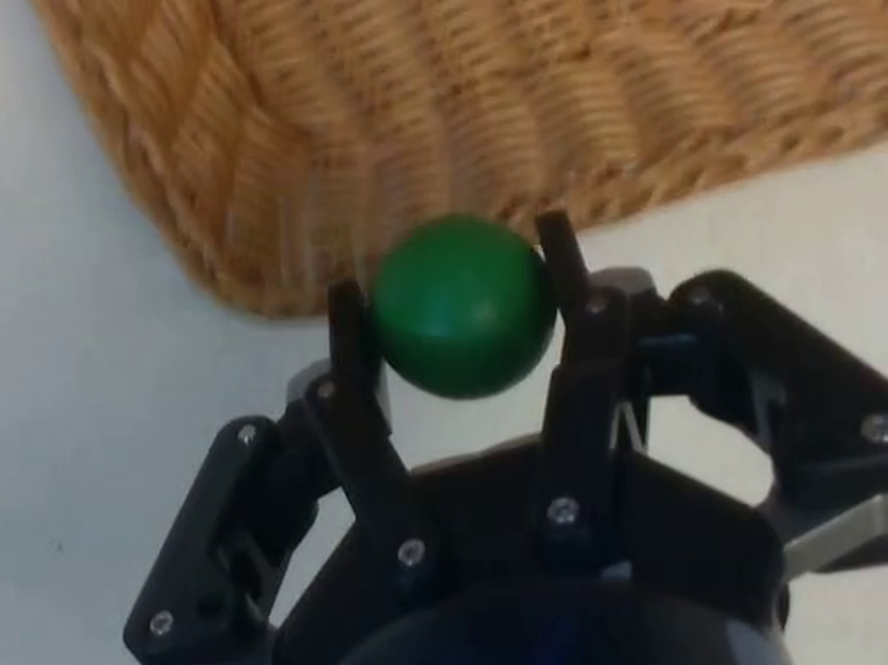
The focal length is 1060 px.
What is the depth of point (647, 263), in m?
0.375
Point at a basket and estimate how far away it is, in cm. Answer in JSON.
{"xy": [291, 123], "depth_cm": 32.8}
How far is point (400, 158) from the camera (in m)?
0.327
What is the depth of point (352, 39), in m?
0.312
